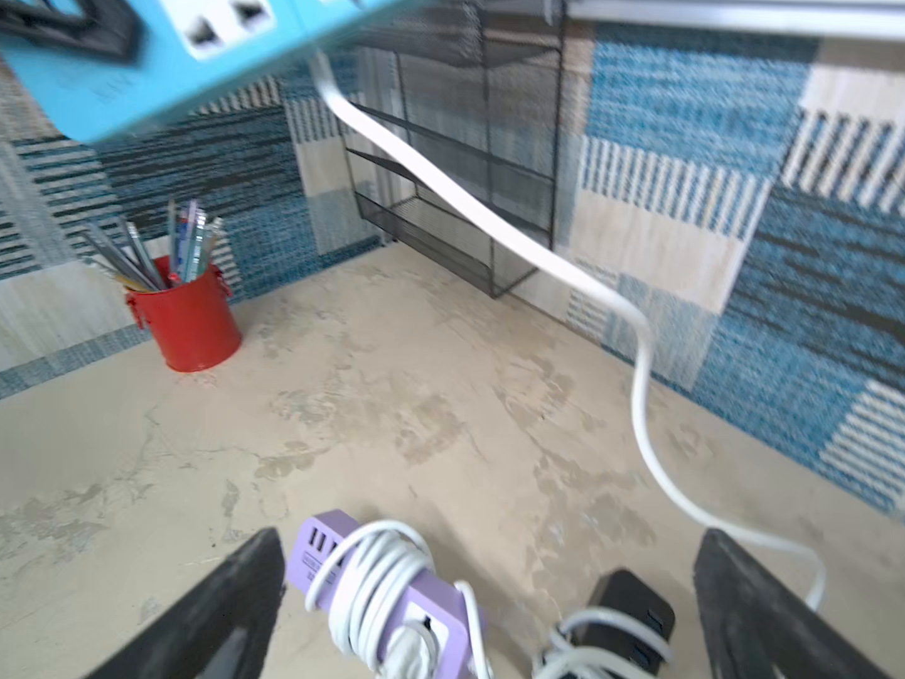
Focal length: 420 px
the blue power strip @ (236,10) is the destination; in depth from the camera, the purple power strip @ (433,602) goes closer
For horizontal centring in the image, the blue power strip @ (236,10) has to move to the right.
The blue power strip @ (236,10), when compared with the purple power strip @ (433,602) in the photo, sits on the left.
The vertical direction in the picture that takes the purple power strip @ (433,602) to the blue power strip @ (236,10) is up.
